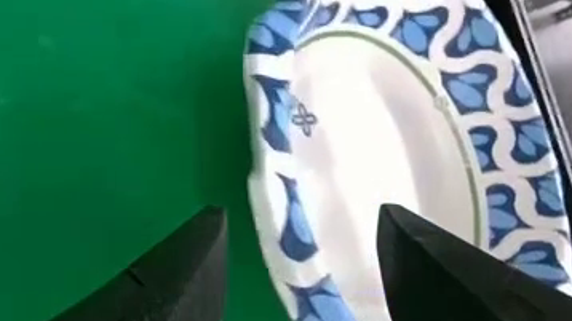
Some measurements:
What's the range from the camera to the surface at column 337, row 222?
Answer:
19.6 centimetres
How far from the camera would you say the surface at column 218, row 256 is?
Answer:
8.8 centimetres
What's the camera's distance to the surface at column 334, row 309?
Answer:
13.1 centimetres
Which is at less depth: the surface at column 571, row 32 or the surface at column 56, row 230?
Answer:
The surface at column 56, row 230
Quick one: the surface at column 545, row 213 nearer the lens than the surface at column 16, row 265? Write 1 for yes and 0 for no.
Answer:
0
